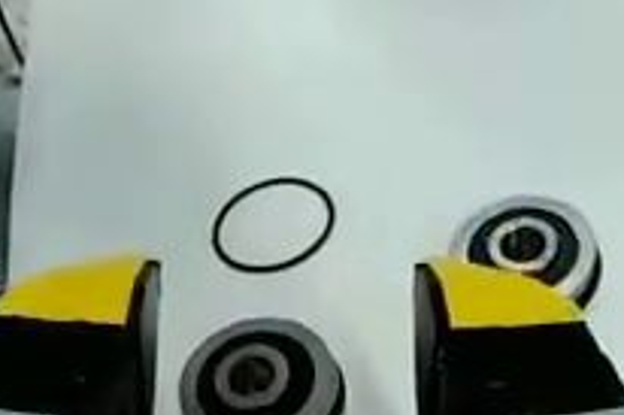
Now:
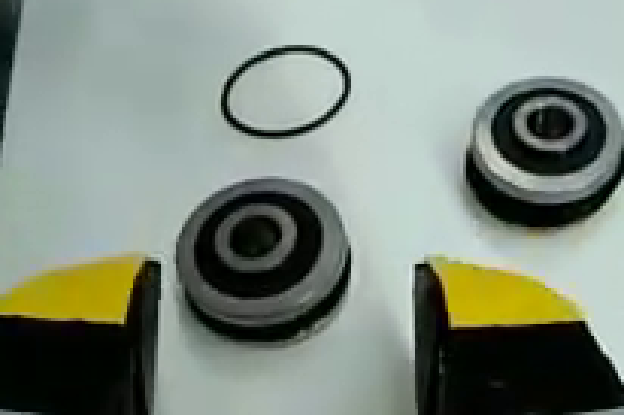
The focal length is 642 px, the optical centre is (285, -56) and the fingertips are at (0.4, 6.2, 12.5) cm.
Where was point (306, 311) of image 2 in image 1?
out of view
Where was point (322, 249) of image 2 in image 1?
[315, 384]
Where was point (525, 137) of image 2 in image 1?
[500, 260]
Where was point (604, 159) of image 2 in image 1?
[579, 270]
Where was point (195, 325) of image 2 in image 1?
out of view
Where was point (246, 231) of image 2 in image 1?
[243, 371]
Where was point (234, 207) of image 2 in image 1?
[231, 348]
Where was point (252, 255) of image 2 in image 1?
[250, 393]
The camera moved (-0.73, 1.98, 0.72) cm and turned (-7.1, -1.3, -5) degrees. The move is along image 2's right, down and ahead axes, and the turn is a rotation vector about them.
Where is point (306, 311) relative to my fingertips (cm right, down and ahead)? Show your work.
Match in image 1: out of view, so can't triangulate
Depth by eye ≈ 12.7 cm
Right of the camera ≈ 0.5 cm
Down from the camera ≈ 8.2 cm
Offset = (right, down, depth) - fingertips = (0.5, 8.2, 12.7) - (0.4, 6.2, 12.5) = (0.1, 2.0, 0.2) cm
Between the fingers? no
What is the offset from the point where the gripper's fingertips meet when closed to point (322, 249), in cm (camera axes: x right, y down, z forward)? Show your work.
Match in image 1: (315, 384)
Lens distortion: too large to triangulate
Depth by eye ≈ 13.7 cm
Right of the camera ≈ 0.9 cm
Down from the camera ≈ 7.1 cm
Offset = (right, down, depth) - fingertips = (0.9, 7.1, 13.7) - (0.4, 6.2, 12.5) = (0.5, 0.9, 1.2) cm
Between the fingers? maybe
